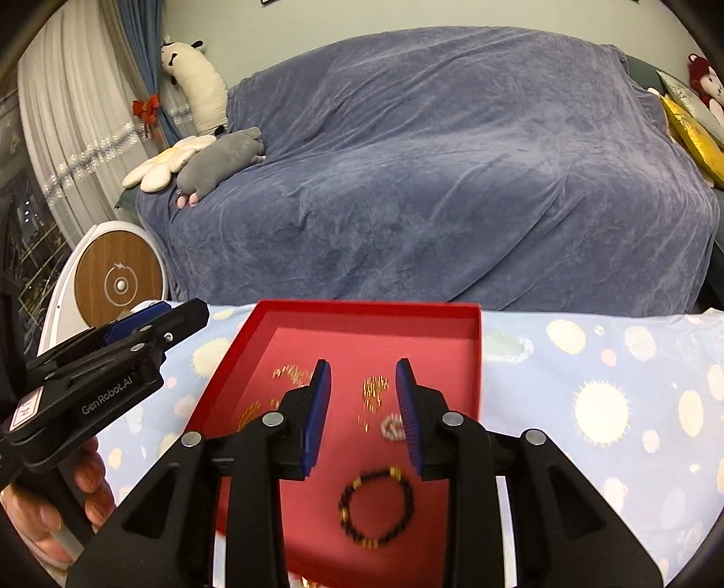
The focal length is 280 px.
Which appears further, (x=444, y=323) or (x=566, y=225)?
(x=566, y=225)

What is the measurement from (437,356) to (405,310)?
0.183 feet

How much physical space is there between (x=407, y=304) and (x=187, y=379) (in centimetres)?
29.7

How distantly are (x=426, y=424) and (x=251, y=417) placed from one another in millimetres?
232

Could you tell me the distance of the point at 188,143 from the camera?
40.41 inches

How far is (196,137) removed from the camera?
109.7 cm

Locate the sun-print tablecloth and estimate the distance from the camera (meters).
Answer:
[588,362], 0.201 meters

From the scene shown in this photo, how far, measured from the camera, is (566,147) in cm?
55.7

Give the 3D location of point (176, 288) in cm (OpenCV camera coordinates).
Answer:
(-85.6, -2.6, 107.9)

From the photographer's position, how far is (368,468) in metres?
0.193

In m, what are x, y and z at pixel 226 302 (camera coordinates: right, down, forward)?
(-0.551, 0.036, 1.044)

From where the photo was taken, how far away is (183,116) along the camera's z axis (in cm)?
130.0

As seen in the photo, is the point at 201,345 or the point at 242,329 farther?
the point at 201,345

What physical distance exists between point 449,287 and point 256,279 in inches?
25.21

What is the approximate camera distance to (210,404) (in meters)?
0.232

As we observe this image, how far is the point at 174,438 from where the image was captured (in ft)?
0.788

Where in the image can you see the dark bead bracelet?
(376,507)

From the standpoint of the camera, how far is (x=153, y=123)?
103.2 cm

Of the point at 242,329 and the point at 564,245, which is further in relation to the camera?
the point at 564,245
